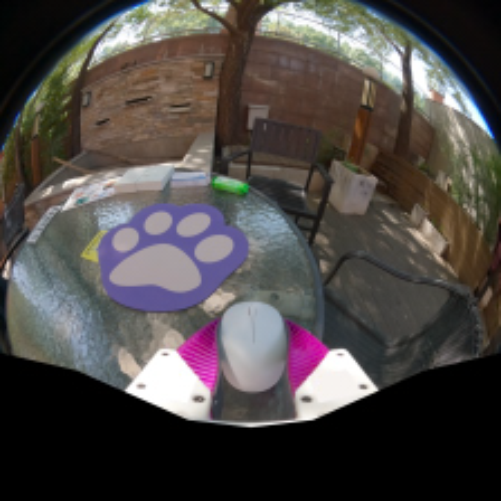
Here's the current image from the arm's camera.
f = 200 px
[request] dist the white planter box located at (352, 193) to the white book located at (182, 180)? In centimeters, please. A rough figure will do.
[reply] 195 cm
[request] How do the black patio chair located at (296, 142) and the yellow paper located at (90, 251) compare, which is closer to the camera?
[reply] the yellow paper
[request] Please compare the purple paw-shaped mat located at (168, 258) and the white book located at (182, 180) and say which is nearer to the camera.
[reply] the purple paw-shaped mat
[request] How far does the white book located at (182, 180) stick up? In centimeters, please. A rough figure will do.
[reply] 2 cm
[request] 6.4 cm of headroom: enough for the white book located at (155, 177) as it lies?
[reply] yes
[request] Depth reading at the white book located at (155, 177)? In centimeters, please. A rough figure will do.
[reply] 45 cm
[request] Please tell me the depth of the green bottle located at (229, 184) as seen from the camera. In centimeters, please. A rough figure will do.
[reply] 46 cm
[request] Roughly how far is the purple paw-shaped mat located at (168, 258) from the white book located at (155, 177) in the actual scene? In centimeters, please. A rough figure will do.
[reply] 29 cm
